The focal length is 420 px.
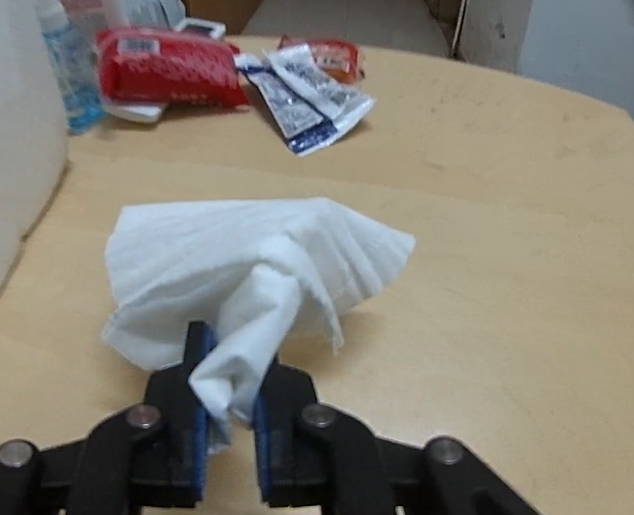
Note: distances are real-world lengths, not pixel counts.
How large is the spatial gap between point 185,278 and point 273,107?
0.22 metres

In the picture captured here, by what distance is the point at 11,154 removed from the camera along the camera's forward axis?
0.18 m

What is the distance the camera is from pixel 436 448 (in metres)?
0.07

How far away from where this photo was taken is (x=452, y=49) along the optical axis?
82.24 inches

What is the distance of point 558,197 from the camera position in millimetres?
278

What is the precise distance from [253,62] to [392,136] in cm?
13.1

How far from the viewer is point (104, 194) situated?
0.24 m

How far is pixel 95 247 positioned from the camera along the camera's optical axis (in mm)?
217

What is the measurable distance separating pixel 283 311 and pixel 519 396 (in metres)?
0.15

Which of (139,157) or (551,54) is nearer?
(139,157)

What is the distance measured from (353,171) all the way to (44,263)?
0.20m

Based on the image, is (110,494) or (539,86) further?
(539,86)

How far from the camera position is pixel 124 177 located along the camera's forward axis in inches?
10.08

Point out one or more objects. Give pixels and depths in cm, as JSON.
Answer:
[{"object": "crumpled paper towel", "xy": [249, 268], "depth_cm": 10.2}, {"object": "table", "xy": [537, 309], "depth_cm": 21.6}]

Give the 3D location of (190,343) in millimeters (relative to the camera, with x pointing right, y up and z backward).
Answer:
(-31, -22, -101)

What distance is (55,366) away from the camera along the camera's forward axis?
169mm

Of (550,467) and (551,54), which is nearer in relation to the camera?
(550,467)

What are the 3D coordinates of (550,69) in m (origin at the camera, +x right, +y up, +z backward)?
(0.907, 0.653, -1.273)
